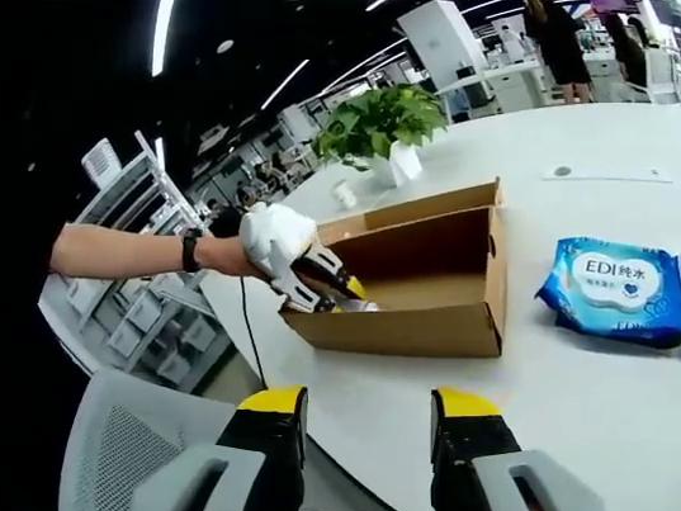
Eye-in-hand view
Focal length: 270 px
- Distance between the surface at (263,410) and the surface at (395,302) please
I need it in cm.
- 32.7cm
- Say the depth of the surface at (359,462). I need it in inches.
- 8.8in
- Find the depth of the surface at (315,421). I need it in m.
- 0.299m
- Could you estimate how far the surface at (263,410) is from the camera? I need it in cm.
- 8.3cm
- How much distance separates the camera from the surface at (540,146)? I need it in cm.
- 49.4cm
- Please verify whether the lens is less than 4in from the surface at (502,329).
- No
